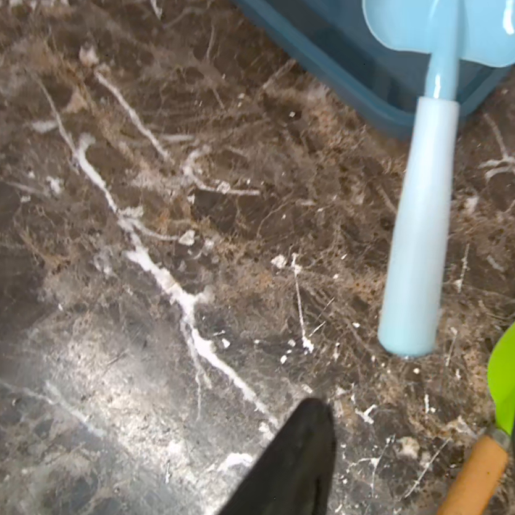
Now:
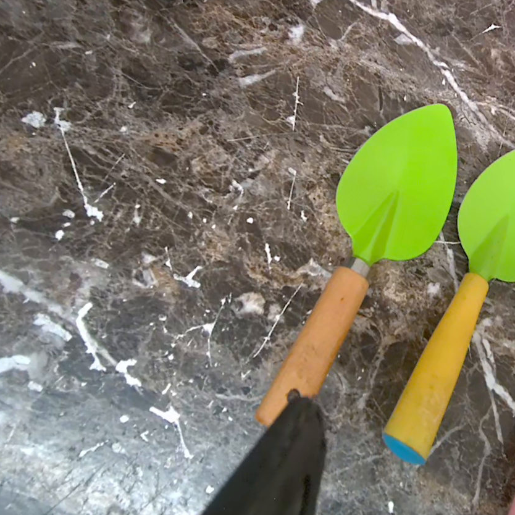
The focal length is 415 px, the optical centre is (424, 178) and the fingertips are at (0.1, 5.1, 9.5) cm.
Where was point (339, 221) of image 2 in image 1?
[486, 385]
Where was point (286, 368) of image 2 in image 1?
out of view
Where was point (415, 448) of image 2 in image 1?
out of view
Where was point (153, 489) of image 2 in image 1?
out of view
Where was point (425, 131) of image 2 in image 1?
out of view
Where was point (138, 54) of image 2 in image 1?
[353, 214]
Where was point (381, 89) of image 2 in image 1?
out of view
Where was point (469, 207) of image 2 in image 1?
out of view
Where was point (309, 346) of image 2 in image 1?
[458, 514]
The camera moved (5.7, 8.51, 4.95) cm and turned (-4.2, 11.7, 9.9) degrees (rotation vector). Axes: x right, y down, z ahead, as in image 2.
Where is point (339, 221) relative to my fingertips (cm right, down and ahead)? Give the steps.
In image 1: (486, 385)
Lens distortion: small, but non-square pixels can throw off triangulation
Estimated depth: about 26.1 cm
Right of the camera = (x - centre x) * depth / focal length = (339 - 424) * 26.1 / 415 = -5.3 cm
Down from the camera = (y - centre y) * depth / focal length = (221 - 178) * 26.1 / 415 = 2.7 cm
From the fingertips = (right, down, depth) - fingertips = (-5.3, 2.7, 26.1) - (0.1, 5.1, 9.5) = (-5.4, -2.4, 16.6) cm
Between the fingers? no
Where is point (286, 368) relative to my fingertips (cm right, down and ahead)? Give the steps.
In image 1: out of view, so can't triangulate
Estimated depth: about 20.5 cm
Right of the camera: about -6.8 cm
Down from the camera: about 8.8 cm
From the fingertips = (right, down, depth) - fingertips = (-6.8, 8.8, 20.5) - (0.1, 5.1, 9.5) = (-6.9, 3.7, 11.0) cm
Between the fingers? no
